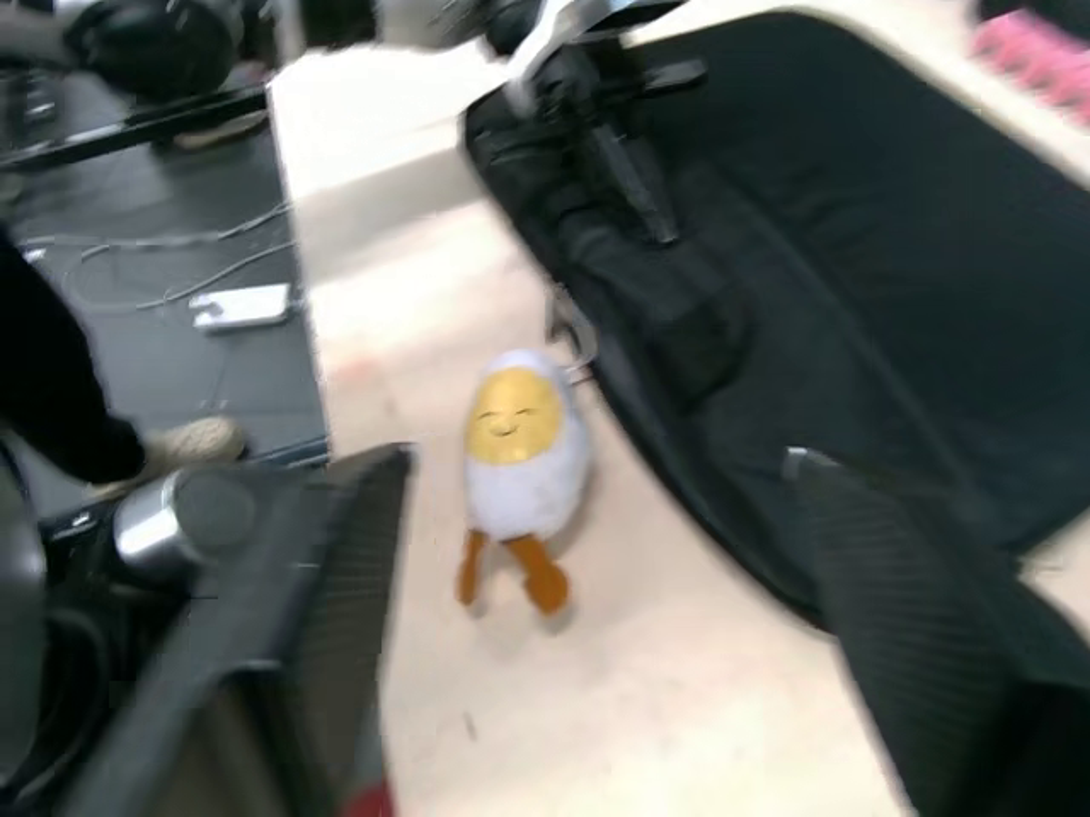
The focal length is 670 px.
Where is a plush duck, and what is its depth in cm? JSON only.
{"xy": [528, 441], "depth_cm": 27.3}
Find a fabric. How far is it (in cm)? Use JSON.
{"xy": [869, 297], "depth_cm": 31.8}
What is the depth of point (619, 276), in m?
0.322
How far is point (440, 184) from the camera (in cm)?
42.0
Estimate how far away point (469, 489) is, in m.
0.279
